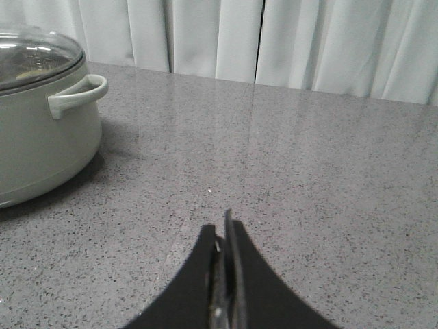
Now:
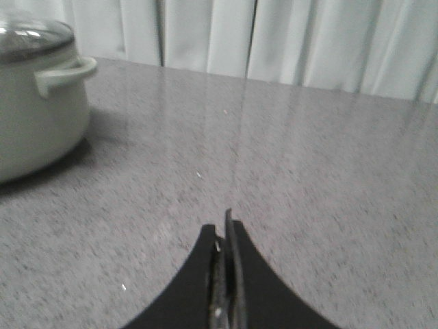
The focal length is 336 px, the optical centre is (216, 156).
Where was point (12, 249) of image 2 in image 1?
[31, 274]
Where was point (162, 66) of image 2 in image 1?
[171, 73]
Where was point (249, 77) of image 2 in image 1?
[258, 82]
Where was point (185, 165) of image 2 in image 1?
[196, 180]
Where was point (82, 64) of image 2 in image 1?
[93, 83]
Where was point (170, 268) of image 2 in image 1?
hidden
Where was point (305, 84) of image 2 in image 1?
[314, 89]
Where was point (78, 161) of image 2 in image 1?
[91, 178]
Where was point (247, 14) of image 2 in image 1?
[255, 19]
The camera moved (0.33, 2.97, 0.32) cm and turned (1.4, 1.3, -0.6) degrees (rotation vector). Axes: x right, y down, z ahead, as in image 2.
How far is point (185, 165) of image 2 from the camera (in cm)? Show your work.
Match in image 1: (196, 180)
Lens distortion: small
Corrected for the turn = (196, 180) rotated by (-1.4, -1.3, 0.6) degrees = (188, 188)
Shift in y = 188 - 165 = 23 px
Pixels from centre = 188 - 156 = 32 px
Depth = (focal length * move down - pixels from centre * move ahead) / shift = (336 * 2.97 - 32 * 0.32) / 23 = (997.92 - 10.24) / 23 = 987.68 / 23 = 42.9 cm
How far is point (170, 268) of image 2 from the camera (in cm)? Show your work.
Match in image 1: hidden, so can't triangulate
Depth ≈ 28.7 cm
